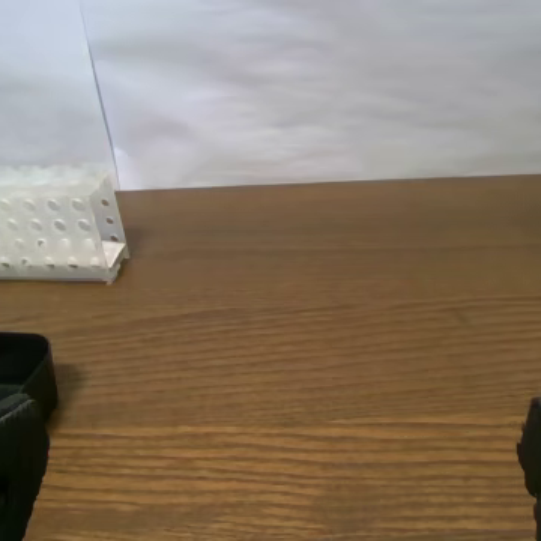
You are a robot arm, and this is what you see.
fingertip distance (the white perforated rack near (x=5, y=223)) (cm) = 44.0
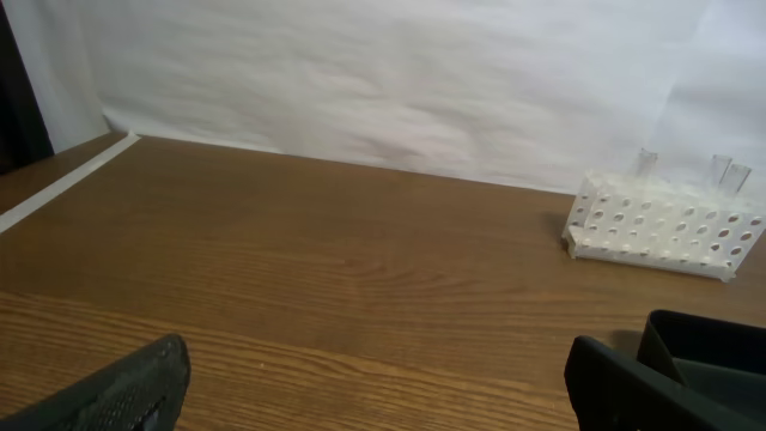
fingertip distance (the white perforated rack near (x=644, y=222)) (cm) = 44.2
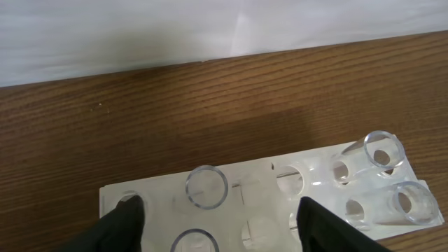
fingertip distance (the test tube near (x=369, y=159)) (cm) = 9.5
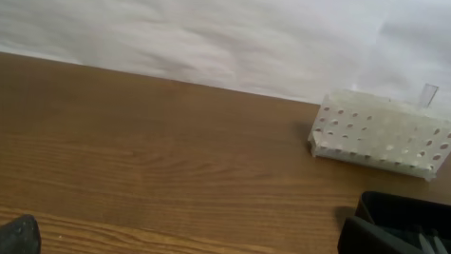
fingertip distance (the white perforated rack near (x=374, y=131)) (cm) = 45.0
